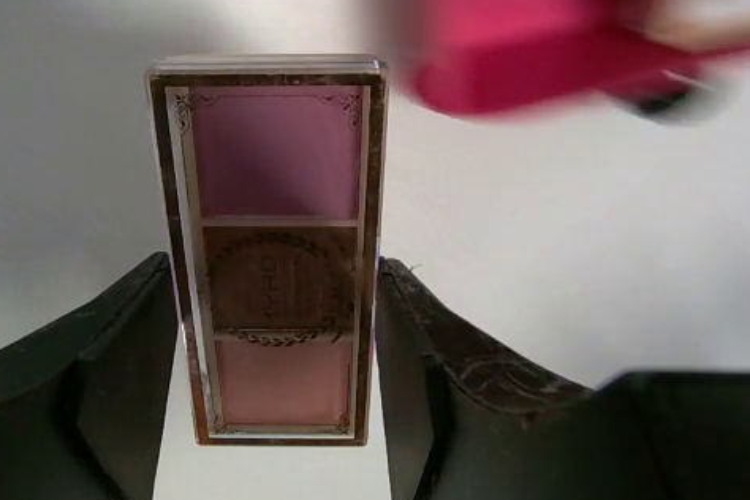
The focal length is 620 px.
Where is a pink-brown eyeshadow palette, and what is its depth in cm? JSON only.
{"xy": [271, 140], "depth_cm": 12.4}
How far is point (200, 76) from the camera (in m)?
0.12
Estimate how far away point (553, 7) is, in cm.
20.1
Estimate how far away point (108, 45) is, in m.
0.17
